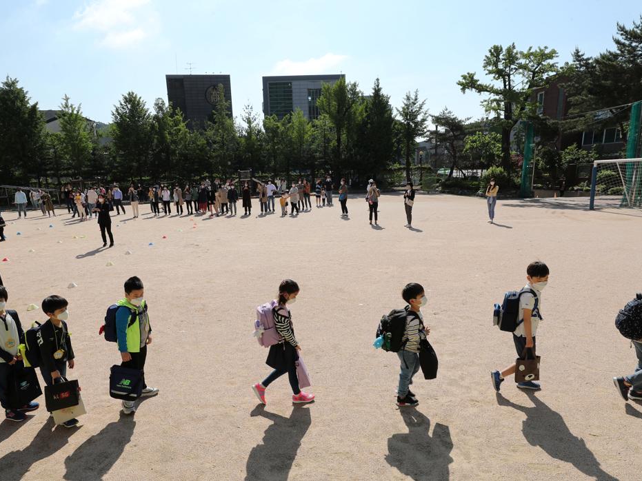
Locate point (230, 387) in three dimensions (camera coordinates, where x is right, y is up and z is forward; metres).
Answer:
(-1.01, -1.63, 4.68)

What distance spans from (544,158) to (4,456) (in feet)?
120

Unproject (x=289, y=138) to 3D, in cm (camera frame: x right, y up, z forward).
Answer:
(-312, 1012, 4219)

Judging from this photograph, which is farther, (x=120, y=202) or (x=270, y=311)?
(x=120, y=202)

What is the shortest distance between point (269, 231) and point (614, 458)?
41.2ft

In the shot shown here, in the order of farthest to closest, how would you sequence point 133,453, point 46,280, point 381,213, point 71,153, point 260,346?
1. point 71,153
2. point 381,213
3. point 46,280
4. point 260,346
5. point 133,453

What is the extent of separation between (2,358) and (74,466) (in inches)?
47.9

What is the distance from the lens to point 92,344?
5.67m

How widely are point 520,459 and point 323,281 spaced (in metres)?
5.43

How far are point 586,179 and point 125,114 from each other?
38.0 meters

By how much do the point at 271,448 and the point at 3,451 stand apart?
2.33 meters

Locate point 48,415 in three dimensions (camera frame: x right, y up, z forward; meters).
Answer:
(-2.74, -1.76, 4.15)

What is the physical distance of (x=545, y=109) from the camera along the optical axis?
48.6 meters

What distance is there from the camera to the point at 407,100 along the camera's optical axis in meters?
42.5

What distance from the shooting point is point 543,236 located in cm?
1313

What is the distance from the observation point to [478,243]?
12.3 meters

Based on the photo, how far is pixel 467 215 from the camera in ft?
62.3

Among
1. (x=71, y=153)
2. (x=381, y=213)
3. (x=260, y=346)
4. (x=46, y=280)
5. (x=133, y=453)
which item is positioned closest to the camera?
(x=133, y=453)

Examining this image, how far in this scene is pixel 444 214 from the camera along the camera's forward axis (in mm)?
19438

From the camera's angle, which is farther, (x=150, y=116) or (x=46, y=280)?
(x=150, y=116)

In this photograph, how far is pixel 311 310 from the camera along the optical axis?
23.1ft

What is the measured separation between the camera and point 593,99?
97.5 feet

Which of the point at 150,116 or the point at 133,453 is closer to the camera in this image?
the point at 133,453
